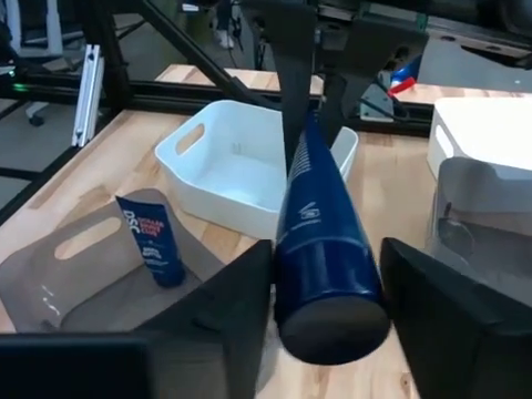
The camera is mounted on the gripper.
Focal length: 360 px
Is the dark blue shave-butter tube at (144, 215) less than 10 centimetres away from the gripper tips or not?
Nope

